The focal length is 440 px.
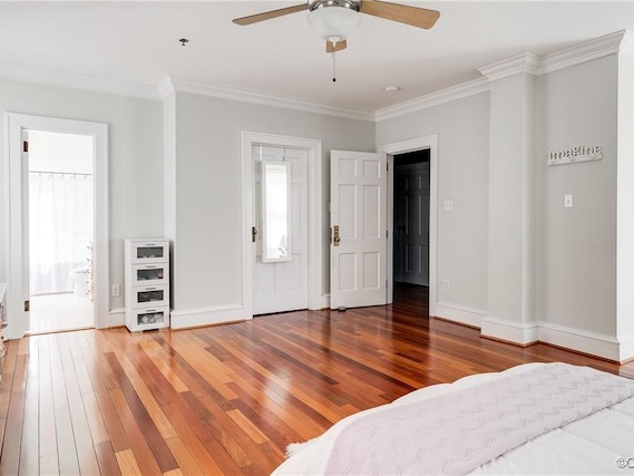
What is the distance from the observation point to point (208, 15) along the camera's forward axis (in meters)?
3.23

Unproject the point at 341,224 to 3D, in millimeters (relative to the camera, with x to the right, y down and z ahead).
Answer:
(318, -172, 5693)

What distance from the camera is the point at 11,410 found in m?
2.72

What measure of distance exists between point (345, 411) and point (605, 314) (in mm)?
2473

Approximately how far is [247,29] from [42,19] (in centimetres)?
151

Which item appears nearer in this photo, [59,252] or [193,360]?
[193,360]

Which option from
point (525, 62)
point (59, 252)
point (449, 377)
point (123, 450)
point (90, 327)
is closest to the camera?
point (123, 450)

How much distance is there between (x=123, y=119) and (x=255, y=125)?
1.44 meters

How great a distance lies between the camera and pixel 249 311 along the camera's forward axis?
517 cm

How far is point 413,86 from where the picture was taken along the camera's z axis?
489 cm

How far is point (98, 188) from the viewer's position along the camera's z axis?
4.77 m

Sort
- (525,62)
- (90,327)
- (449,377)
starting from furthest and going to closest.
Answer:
(90,327) > (525,62) > (449,377)

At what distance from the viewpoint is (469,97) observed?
4.80 m

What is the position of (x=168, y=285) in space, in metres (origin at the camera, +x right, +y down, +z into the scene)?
(-1.59, 0.51, 4.80)

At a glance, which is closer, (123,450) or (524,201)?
(123,450)

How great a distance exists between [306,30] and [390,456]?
3241 mm

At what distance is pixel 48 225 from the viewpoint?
7434 mm

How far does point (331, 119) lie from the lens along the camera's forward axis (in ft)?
19.0

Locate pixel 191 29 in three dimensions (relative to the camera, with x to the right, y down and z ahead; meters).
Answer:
(-0.98, -1.63, 3.48)

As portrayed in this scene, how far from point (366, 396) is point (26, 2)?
3.52m

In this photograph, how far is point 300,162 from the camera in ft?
18.6

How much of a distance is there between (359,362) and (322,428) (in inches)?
45.8

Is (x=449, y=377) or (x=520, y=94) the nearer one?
(x=449, y=377)
